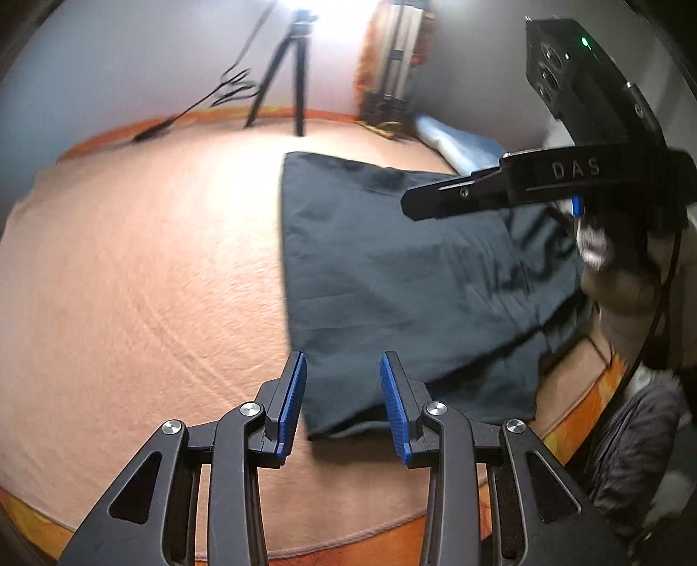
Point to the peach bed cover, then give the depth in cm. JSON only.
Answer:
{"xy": [153, 261], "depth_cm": 14.0}

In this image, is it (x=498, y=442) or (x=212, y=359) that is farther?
(x=212, y=359)

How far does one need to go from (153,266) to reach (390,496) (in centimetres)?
19.1

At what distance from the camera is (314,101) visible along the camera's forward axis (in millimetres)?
367

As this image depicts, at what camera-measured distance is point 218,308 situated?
0.458 ft

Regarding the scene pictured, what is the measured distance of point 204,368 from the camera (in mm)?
118

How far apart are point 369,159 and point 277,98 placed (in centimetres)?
22.0

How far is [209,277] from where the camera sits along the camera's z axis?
0.487 ft

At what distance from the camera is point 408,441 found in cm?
6.8

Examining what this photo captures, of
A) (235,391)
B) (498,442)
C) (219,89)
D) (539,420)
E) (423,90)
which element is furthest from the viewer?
(423,90)

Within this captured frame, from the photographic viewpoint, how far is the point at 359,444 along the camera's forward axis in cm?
11.9

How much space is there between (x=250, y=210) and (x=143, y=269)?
94 mm

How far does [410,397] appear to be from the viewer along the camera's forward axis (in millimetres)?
85

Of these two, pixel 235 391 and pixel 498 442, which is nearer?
pixel 498 442

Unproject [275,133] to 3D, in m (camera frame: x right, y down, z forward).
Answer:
(-0.091, -0.196, 0.287)

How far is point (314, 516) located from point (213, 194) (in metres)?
0.231

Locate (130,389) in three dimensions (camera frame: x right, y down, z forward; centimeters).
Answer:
(-11.2, 5.1, 9.7)

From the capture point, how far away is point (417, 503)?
0.104 metres
